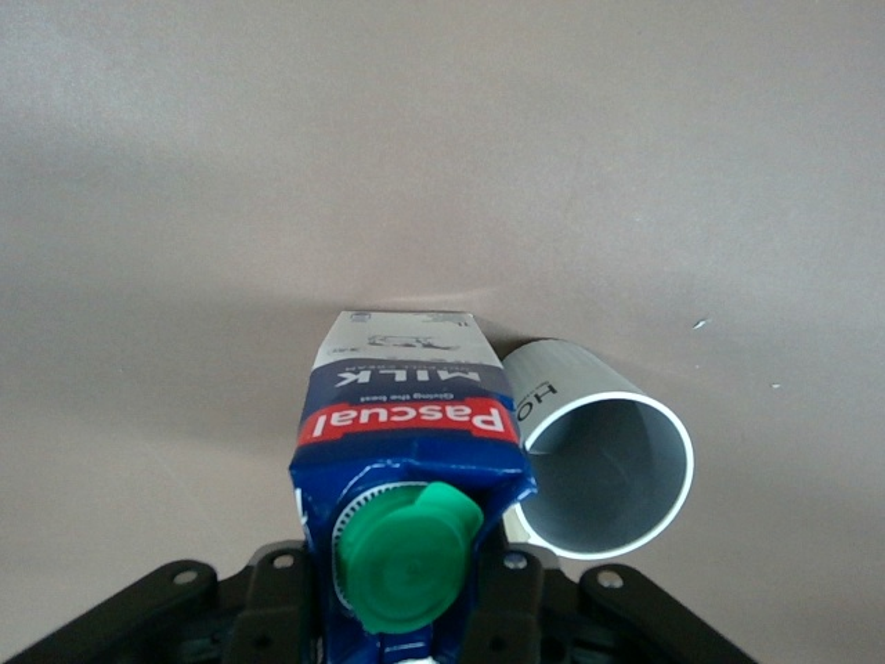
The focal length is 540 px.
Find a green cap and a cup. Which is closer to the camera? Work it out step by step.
Green cap: pixel (404, 545), depth ≈ 11.6 cm
Cup: pixel (610, 450), depth ≈ 29.7 cm
Compare the depths: 11.6 < 29.7
Closer to the camera: green cap
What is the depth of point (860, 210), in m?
0.31
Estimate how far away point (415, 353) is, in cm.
20.3
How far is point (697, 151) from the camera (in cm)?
29.5
